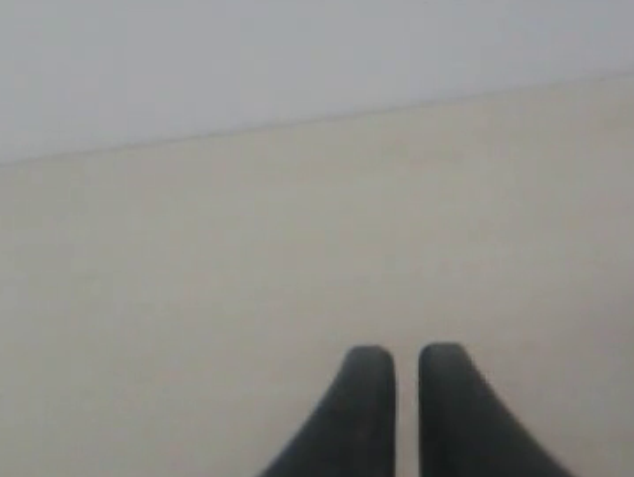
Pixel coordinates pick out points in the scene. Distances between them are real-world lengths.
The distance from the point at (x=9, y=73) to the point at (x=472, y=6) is 0.370 m.
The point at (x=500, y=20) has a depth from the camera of 0.650 m.
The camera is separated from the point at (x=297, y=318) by 0.476 m.
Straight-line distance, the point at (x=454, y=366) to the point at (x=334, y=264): 0.411 m.
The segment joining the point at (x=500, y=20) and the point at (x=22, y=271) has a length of 0.385 m.
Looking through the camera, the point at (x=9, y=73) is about 0.720 m away.
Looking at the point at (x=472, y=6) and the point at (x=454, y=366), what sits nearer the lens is the point at (x=454, y=366).
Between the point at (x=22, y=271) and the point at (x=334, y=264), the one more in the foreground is the point at (x=334, y=264).
